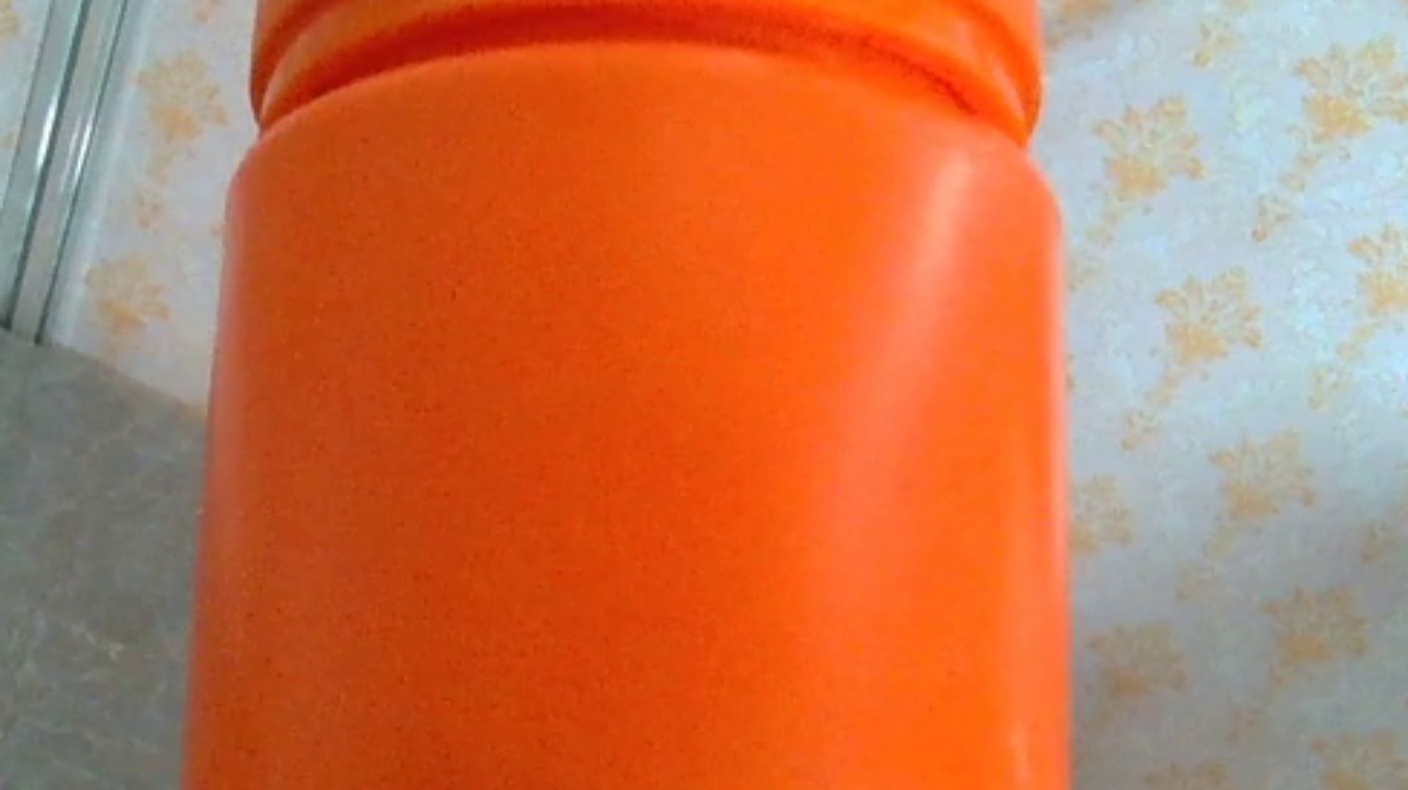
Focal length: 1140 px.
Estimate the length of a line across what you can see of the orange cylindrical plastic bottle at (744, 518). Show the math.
Physical size ~ 4.4 cm
Edges: (206, 518), (1060, 518)
Size in pixels = 1060 - 206 = 854 px
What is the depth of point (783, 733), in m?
0.05
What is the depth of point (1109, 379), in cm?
61.1
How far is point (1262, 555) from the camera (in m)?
0.62
